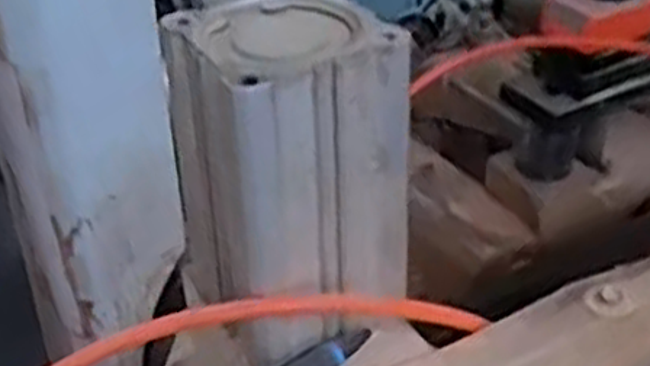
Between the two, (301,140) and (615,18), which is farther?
(615,18)

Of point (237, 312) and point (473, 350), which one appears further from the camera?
point (473, 350)

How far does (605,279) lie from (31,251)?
718 millimetres

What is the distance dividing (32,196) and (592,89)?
531 millimetres

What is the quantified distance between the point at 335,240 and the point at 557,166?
0.479 metres

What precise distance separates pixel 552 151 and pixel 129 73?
0.362m

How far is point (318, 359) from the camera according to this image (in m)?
0.367

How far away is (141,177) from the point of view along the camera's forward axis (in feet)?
3.115

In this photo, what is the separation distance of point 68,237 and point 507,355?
0.671 metres

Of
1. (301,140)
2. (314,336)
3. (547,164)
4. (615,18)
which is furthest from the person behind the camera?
(547,164)

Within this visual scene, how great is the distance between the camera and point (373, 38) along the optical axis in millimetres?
324

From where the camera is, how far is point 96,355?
342 mm

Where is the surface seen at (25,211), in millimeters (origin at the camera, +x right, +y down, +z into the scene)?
(-298, 28, 975)

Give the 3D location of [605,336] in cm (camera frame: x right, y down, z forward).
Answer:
(10.5, 5.8, 39.3)

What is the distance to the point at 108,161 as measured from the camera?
3.044 feet

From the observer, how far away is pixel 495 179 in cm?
81.5

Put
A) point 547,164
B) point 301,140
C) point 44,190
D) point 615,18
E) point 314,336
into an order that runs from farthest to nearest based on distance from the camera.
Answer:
point 44,190
point 547,164
point 615,18
point 314,336
point 301,140

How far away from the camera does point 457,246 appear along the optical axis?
824 millimetres

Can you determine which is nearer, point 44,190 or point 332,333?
point 332,333

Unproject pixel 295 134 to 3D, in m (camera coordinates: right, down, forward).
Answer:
(-0.010, -0.016, 0.325)

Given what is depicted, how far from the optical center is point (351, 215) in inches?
13.87

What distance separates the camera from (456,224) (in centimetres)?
80.8

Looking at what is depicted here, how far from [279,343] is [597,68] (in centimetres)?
45.5
